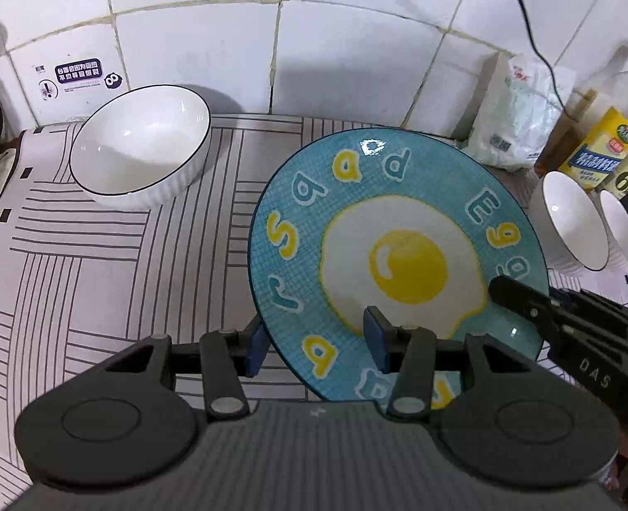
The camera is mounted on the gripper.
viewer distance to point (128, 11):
16 cm.
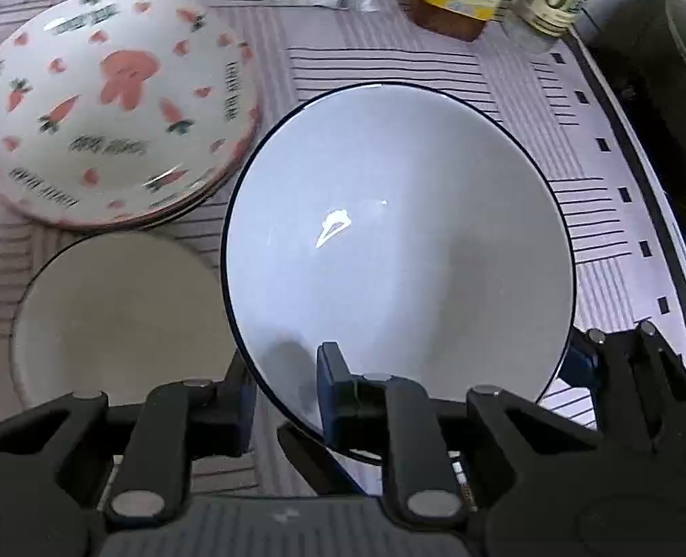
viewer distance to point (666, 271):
42 cm.
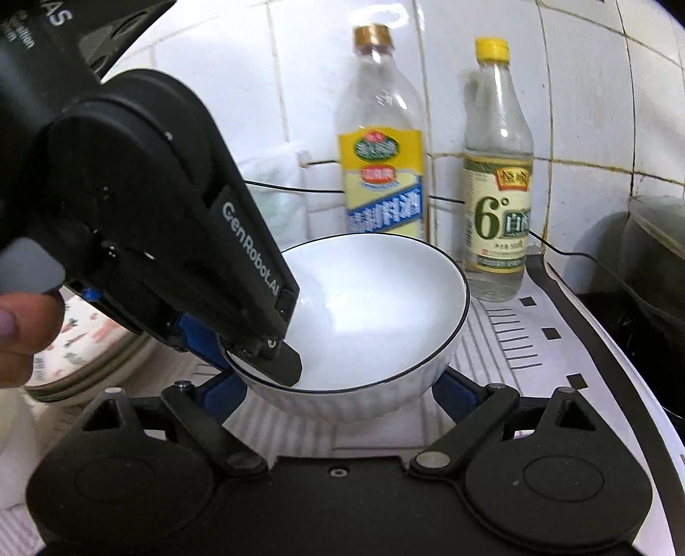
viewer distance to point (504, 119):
21 cm.
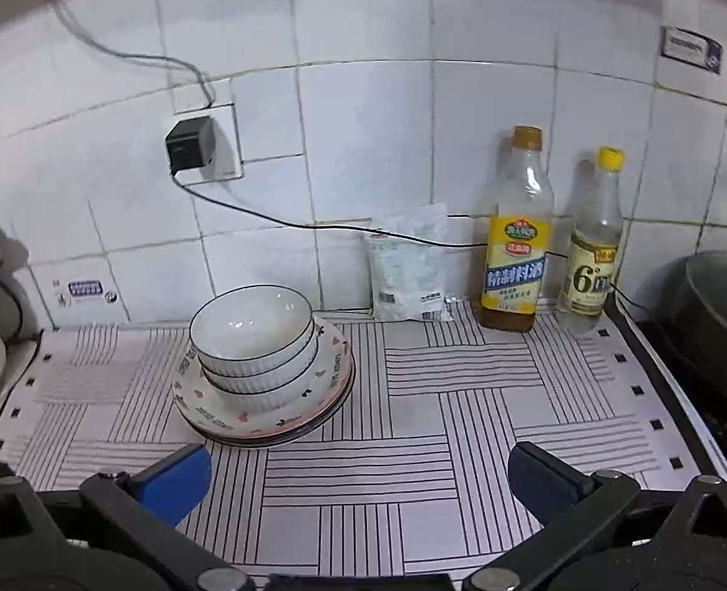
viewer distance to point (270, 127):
50 cm.
